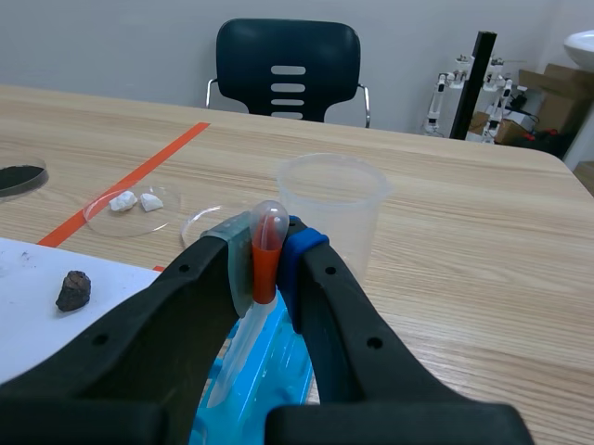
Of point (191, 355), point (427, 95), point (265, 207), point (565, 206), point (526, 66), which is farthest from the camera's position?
point (526, 66)

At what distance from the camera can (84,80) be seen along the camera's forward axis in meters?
1.101

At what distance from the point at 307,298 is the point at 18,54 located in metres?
1.309

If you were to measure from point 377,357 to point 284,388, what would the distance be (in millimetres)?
164

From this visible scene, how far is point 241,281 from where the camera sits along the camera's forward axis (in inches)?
4.25

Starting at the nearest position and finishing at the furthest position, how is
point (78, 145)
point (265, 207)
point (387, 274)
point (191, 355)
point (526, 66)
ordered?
point (191, 355)
point (265, 207)
point (387, 274)
point (78, 145)
point (526, 66)

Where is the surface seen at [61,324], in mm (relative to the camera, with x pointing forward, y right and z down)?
(249, -168, 73)

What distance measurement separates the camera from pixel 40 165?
42.6cm

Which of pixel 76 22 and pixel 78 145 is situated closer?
pixel 78 145

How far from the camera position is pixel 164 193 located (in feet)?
1.303

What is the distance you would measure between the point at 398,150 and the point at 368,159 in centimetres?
6.0

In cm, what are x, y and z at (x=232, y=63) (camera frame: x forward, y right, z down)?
(112.0, -21.8, -48.7)

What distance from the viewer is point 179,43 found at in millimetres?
1136

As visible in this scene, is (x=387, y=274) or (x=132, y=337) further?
(x=387, y=274)

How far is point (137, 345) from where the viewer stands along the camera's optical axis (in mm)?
62

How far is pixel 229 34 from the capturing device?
1.085m

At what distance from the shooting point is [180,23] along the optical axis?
1108mm

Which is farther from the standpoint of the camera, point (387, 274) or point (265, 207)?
point (387, 274)

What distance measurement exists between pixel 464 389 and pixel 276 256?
0.621 ft

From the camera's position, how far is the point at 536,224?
0.385 m

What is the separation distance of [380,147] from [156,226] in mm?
332

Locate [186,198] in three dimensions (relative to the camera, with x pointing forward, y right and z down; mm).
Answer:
(391, -126, -23)

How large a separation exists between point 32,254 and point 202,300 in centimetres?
30.2
